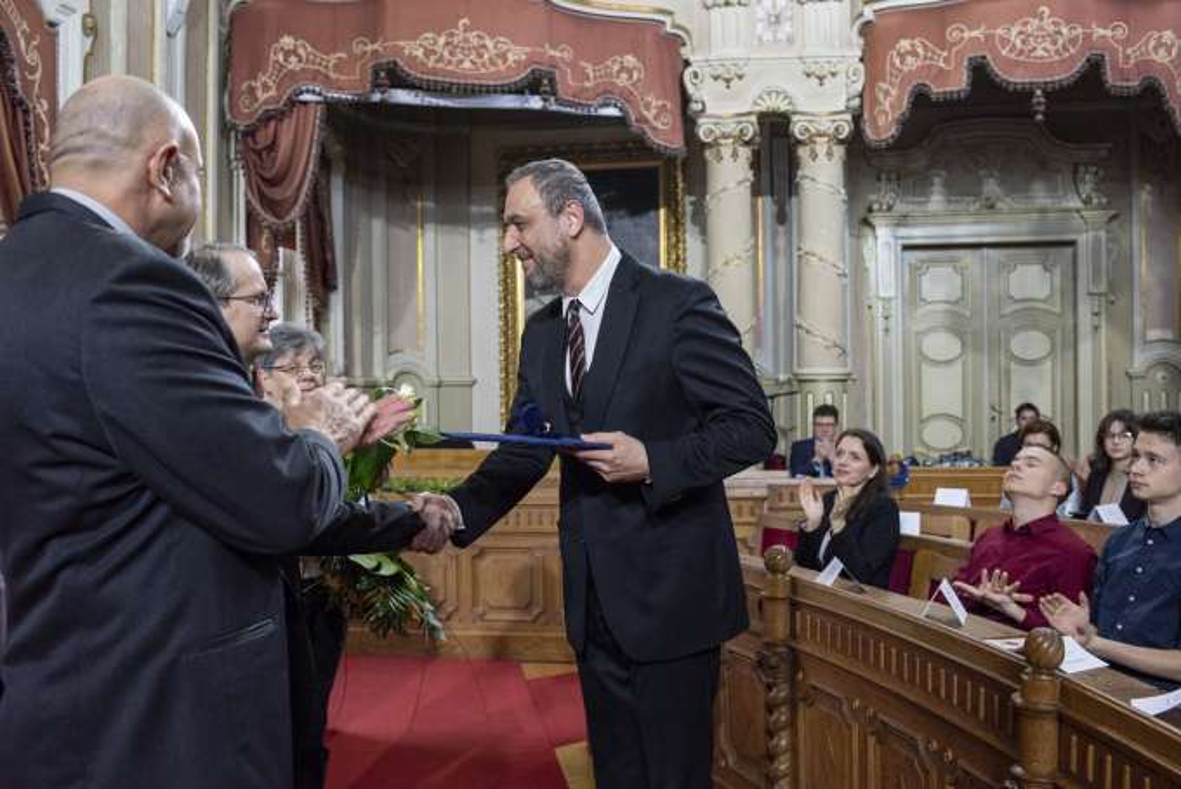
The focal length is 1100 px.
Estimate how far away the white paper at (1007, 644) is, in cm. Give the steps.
Opposite edges: (984, 642), (1025, 642)
True size ~ 7.8 cm
Size in the image = 1025 - 984 = 41 px
Distance from the camera = focal length * true size / size in the image = 1100 * 7.8 / 41 = 209.3 cm
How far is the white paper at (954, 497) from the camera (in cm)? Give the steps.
Opposite edges: (933, 497), (970, 498)
True size ~ 17.8 cm
Size in the image = sqrt((970 - 933)**2 + (498 - 497)**2) = 37 px
Distance from the camera = focal length * true size / size in the image = 1100 * 17.8 / 37 = 529.2 cm
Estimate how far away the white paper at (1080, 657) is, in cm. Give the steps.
Opposite edges: (1062, 636), (1105, 667)
True size ~ 9.0 cm
Size in the image = sqrt((1105 - 1062)**2 + (667 - 636)**2) = 53 px
Distance from the camera = focal length * true size / size in the image = 1100 * 9.0 / 53 = 186.8 cm
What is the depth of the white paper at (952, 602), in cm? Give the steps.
Opposite edges: (940, 580), (966, 621)
True size ~ 10.1 cm
Size in the image = sqrt((966 - 940)**2 + (621 - 580)**2) = 49 px
Distance from the camera = focal length * true size / size in the image = 1100 * 10.1 / 49 = 226.7 cm
